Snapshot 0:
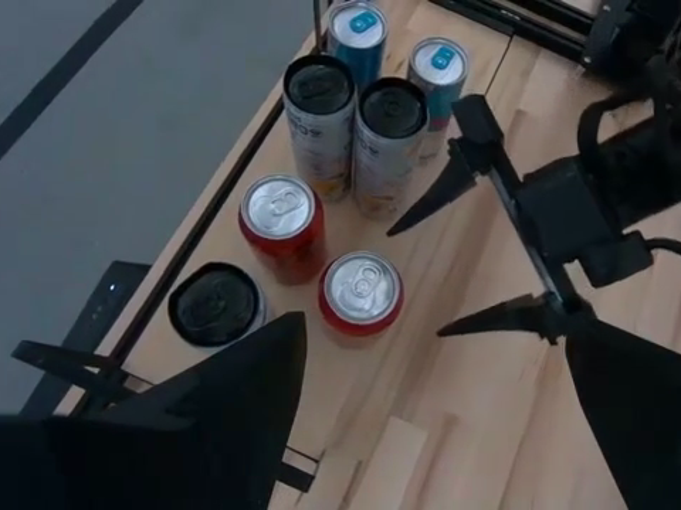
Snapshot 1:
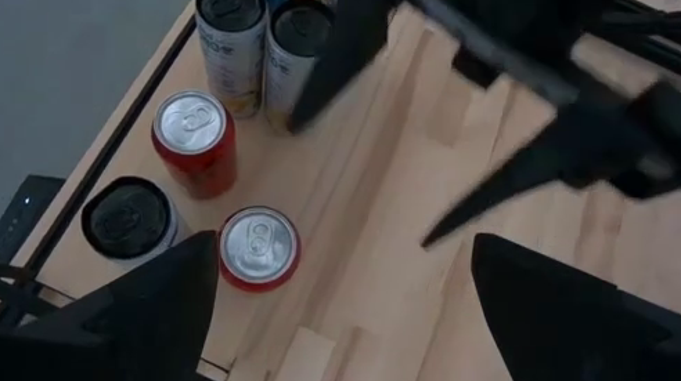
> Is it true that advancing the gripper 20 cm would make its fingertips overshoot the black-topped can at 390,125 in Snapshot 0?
No
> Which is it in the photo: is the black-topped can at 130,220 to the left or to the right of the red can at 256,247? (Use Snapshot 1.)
Left
